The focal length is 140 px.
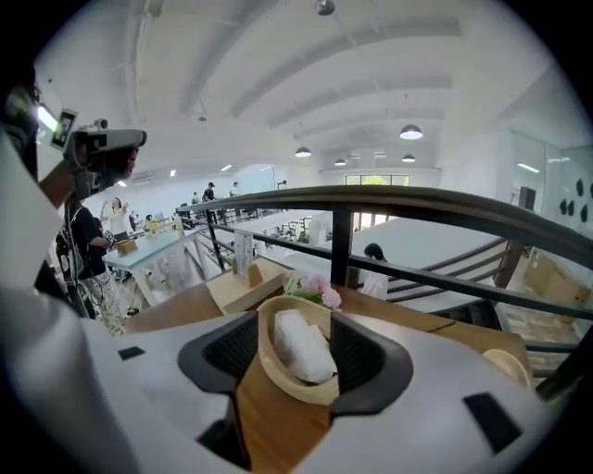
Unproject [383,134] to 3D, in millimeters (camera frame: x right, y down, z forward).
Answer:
(3334, -4094, 4087)

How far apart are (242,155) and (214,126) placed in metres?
1.263

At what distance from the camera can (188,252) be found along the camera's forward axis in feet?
8.621

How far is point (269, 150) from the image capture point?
14.961 ft

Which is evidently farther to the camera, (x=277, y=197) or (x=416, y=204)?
(x=277, y=197)

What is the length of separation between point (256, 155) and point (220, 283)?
5.175m

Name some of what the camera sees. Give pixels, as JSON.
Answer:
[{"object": "tissue", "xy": [298, 343]}, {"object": "oval wooden container", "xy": [308, 393]}]

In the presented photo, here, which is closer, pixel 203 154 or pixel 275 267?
pixel 275 267

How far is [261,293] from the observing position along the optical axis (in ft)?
1.159

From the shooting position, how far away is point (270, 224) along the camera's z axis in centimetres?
552.5

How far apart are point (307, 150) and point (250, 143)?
77.03 inches

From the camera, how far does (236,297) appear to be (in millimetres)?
312

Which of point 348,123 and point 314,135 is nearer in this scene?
point 348,123

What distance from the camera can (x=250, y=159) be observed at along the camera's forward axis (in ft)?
14.391

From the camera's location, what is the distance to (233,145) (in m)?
3.759

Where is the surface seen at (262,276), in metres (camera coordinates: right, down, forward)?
(-0.094, 0.098, 0.386)

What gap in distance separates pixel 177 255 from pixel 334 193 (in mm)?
3501

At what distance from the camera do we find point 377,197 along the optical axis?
0.986 feet
